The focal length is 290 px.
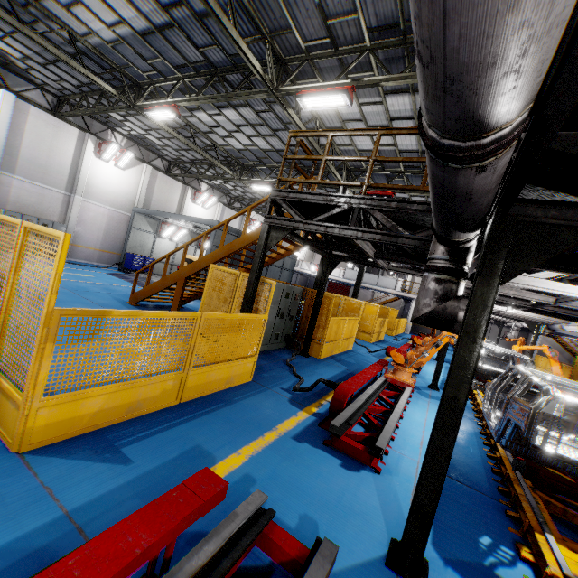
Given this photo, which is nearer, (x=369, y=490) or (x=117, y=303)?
(x=369, y=490)

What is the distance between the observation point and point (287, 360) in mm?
8406

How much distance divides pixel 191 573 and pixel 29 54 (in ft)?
65.2

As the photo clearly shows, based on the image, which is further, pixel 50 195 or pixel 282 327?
pixel 50 195

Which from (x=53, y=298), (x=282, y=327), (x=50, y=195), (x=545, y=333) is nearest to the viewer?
(x=53, y=298)

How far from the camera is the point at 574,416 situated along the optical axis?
6.34 metres

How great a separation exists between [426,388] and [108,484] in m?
9.45

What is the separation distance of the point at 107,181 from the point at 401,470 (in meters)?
23.0

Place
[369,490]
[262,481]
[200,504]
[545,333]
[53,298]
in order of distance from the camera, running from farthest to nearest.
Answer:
[545,333], [369,490], [262,481], [53,298], [200,504]

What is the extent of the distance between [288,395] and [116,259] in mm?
20355

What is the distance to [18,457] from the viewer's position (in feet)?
9.32

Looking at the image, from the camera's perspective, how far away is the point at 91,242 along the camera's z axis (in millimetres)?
19672

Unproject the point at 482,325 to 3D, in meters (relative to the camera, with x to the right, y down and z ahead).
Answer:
(1.74, 0.33, 2.60)

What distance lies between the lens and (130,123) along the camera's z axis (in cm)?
1767

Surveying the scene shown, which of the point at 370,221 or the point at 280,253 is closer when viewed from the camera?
the point at 370,221

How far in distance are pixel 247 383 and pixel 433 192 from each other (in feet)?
17.1

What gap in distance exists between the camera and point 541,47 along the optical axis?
95 cm

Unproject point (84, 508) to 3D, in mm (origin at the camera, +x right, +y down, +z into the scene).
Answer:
(-1772, 1897, 2504)

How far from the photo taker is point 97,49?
36.9 ft

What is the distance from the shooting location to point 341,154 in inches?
574

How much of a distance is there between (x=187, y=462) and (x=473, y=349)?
130 inches

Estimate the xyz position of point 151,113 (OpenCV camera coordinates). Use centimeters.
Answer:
(-580, -740, 1217)

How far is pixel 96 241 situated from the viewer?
19.9 m
